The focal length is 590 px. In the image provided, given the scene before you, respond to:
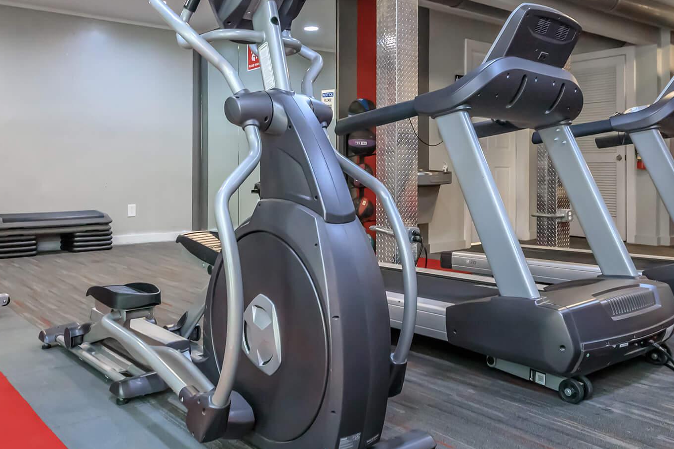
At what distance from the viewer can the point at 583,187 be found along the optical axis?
2694 mm

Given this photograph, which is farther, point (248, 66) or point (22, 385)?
point (248, 66)

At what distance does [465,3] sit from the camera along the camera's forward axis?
5579 millimetres

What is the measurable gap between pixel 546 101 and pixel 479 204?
1.75ft

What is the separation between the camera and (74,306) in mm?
3757

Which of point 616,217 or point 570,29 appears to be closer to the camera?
point 570,29

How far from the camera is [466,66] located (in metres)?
6.49

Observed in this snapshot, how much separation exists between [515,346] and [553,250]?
9.08 feet

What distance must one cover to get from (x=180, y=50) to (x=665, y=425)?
6.43m

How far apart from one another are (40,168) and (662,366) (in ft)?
19.4

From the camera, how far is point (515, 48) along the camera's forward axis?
2.22m

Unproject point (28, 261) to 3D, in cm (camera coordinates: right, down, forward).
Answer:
(-281, 31, 554)

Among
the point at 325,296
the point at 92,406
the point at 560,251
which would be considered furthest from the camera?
the point at 560,251

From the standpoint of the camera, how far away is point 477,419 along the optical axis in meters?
2.06

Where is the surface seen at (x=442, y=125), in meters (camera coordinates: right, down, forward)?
(0.43, -0.41, 2.36)

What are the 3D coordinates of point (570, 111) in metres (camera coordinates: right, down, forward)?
(1.03, -0.50, 2.52)

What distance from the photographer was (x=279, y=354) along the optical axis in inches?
64.6

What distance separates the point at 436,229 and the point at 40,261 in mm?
3781

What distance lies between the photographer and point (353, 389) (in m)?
1.50

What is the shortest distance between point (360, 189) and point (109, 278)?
7.33ft

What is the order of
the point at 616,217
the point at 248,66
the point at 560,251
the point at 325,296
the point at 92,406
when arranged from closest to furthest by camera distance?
the point at 325,296, the point at 92,406, the point at 560,251, the point at 248,66, the point at 616,217

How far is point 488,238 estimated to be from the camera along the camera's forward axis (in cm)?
236

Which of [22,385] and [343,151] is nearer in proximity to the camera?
[22,385]
